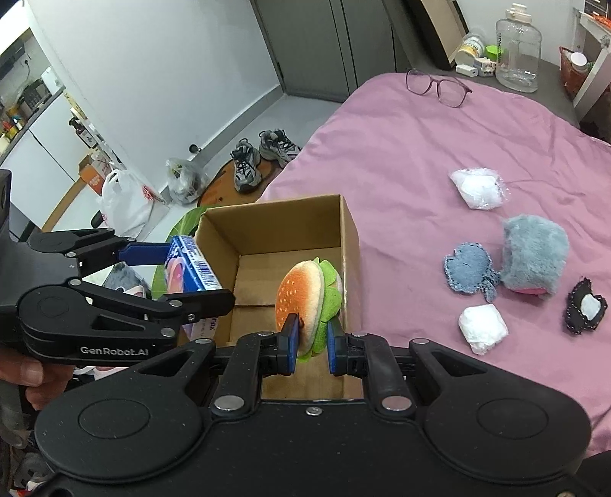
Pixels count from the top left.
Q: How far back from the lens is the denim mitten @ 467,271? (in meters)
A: 0.274 m.
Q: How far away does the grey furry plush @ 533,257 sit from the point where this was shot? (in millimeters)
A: 208 mm.
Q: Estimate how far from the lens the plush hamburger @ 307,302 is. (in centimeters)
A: 13.9 cm.
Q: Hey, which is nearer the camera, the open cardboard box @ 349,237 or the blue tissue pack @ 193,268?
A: The blue tissue pack.
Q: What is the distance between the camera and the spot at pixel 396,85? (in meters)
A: 0.494 m.
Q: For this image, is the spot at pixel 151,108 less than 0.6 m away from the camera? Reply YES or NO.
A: NO.
